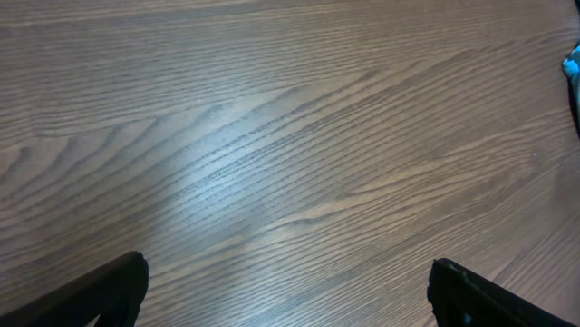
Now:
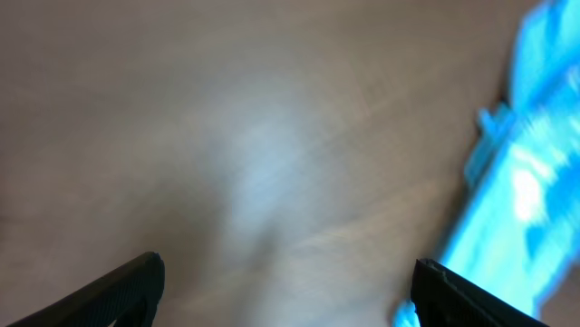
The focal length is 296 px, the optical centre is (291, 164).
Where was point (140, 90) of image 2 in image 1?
[152, 49]
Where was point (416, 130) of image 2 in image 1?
[410, 126]
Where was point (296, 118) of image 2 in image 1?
[306, 100]
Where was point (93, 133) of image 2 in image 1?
[97, 86]
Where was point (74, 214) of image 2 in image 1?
[68, 172]
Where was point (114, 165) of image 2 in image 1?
[118, 124]
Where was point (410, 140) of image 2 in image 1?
[405, 134]
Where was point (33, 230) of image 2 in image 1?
[19, 184]
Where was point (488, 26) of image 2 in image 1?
[474, 42]
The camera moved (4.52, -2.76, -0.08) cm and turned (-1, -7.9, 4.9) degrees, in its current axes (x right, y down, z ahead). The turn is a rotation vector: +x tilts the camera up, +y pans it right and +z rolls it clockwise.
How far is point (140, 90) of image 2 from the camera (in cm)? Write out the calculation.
Same point in image 1: (152, 49)
Lens distortion: small
Without the rotation = (152, 49) rotated by (1, 7.9, -4.9) degrees = (189, 60)
Disparity in x = 189 − 140 = 49 px
Pixels from centre = 189 − 291 = -102 px
Depth = (focal length × move right − pixels from centre × move ahead) / disparity = (296 × 4.52 − (-102) × (-0.08)) / 49 = (1337.92 − 8.16) / 49 = 1329.76 / 49 = 27.1 cm
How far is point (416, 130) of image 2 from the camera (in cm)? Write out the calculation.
Same point in image 1: (410, 126)
Lens distortion: small
Without the rotation = (410, 126) rotated by (1, 7.9, -4.9) degrees = (457, 105)
Disparity in x = 457 − 416 = 41 px
Pixels from centre = 457 − 291 = 166 px
Depth = (focal length × move right − pixels from centre × move ahead) / disparity = (296 × 4.52 − 166 × (-0.08)) / 41 = (1337.92 − (-13.28)) / 41 = 1351.2 / 41 = 33.0 cm
